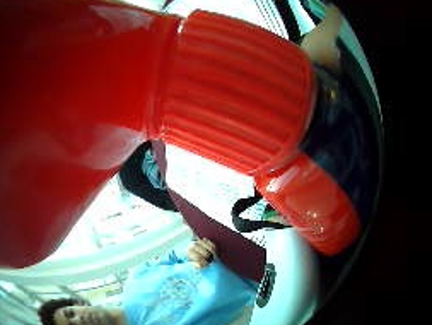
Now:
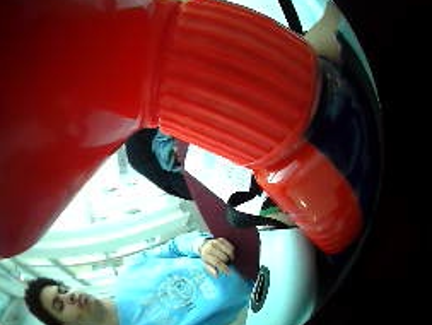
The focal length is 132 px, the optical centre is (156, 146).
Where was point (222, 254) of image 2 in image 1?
[206, 251]
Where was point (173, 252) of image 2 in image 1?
[172, 259]
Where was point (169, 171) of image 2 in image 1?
[161, 190]
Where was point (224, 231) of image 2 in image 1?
[204, 235]
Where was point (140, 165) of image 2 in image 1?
[137, 188]
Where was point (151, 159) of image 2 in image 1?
[144, 182]
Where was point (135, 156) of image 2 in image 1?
[131, 181]
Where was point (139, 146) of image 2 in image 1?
[130, 170]
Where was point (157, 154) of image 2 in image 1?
[148, 176]
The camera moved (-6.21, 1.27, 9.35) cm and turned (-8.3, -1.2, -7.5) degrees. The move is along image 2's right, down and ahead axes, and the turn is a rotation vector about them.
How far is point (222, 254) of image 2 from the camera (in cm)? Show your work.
Match in image 1: (206, 251)
Lens distortion: too large to triangulate
Depth ≈ 25.1 cm
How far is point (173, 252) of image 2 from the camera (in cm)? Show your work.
Match in image 1: (172, 259)
Lens distortion: too large to triangulate
Depth ≈ 45.6 cm
